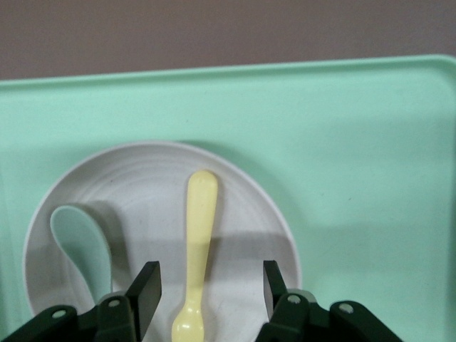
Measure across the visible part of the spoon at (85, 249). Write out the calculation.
Physical span ≈ 3.2 cm
Edge pixels: (70, 260), (105, 237)
Span in the image = √((105 - 70)² + (260 - 237)²) = 42 px
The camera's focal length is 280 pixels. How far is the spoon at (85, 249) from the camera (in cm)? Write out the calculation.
Depth = focal length × physical span / span in the image = 280 × 3.2 / 42 = 21.3 cm
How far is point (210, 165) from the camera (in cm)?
20.0
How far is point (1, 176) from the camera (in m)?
0.218
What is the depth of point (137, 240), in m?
0.211
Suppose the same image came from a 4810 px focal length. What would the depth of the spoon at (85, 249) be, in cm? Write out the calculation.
Depth = focal length × physical span / span in the image = 4810 × 3.2 / 42 = 366.5 cm
